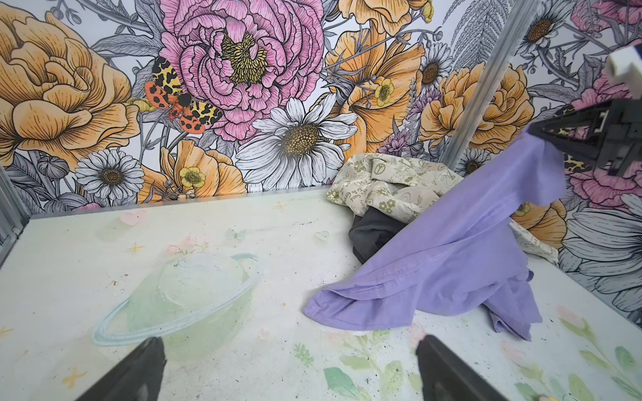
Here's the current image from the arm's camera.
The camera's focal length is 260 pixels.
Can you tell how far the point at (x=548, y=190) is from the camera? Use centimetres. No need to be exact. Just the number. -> 40
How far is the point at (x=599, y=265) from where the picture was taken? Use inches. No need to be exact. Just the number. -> 27
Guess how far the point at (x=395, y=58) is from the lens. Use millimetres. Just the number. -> 684
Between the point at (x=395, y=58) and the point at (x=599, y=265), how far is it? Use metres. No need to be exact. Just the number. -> 0.66
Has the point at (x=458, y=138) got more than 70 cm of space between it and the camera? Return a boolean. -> True
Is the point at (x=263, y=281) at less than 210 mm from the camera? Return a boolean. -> False
